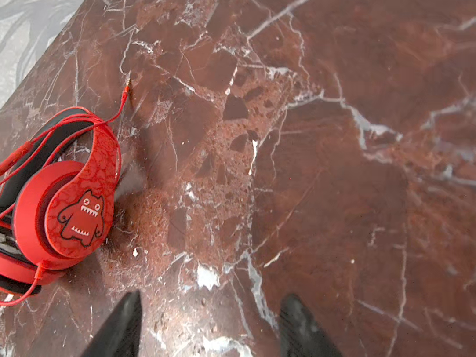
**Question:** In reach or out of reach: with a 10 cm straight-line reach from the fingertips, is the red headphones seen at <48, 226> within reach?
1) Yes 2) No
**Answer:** 2

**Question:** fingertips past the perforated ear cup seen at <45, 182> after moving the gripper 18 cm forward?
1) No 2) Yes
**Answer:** 2

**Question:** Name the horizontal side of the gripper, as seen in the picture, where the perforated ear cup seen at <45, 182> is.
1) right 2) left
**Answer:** 2

